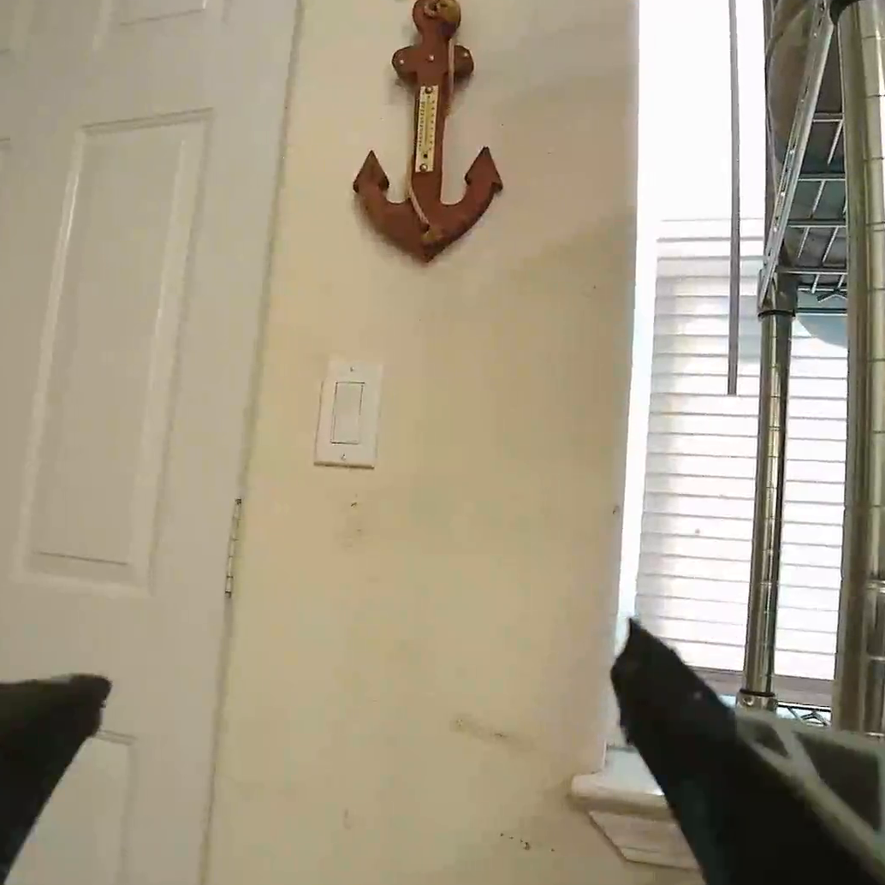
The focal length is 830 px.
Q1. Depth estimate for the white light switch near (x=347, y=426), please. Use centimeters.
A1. In this image, the depth of the white light switch near (x=347, y=426) is roughly 89.9 cm.

